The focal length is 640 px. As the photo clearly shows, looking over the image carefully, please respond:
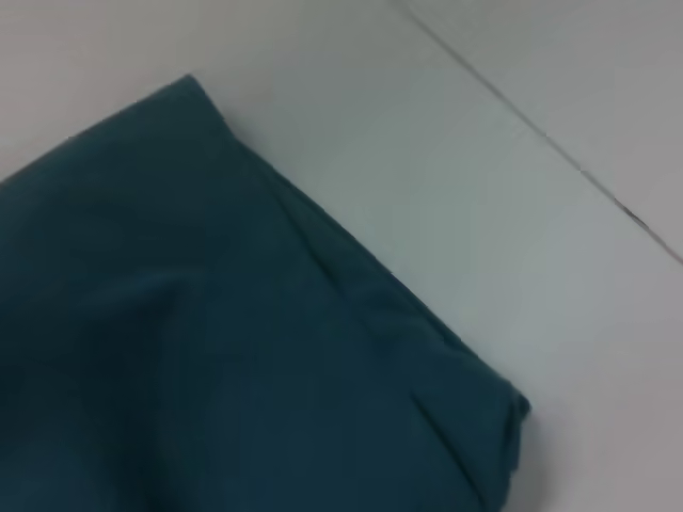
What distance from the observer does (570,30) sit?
0.418 m

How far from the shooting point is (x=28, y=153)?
1.110 ft

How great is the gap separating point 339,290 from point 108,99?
0.170 metres

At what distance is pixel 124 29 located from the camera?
1.252 feet

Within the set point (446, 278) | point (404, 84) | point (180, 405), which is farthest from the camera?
point (404, 84)

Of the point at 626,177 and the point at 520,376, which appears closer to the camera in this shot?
the point at 520,376

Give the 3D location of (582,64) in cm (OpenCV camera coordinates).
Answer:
(14.6, -12.0, 40.5)

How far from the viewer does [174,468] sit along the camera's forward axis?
273mm

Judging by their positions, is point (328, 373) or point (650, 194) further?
point (650, 194)

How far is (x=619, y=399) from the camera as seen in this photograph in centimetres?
31.0

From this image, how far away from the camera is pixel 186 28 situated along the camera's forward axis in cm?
38.7

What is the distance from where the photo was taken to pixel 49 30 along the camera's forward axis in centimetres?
37.5

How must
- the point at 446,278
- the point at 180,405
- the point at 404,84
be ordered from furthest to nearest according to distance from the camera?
the point at 404,84, the point at 446,278, the point at 180,405

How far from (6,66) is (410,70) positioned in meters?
0.228

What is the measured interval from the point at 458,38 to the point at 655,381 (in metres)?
0.230

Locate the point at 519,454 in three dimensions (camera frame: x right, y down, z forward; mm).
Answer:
(77, 88, 291)

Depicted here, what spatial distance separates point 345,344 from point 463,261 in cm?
7.9

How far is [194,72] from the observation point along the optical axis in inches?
14.70

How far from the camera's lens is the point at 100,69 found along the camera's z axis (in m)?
0.367

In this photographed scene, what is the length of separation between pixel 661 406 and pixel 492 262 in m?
0.104

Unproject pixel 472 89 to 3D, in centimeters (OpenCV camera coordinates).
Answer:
(7.4, -10.1, 38.8)

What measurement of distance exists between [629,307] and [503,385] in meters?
0.090
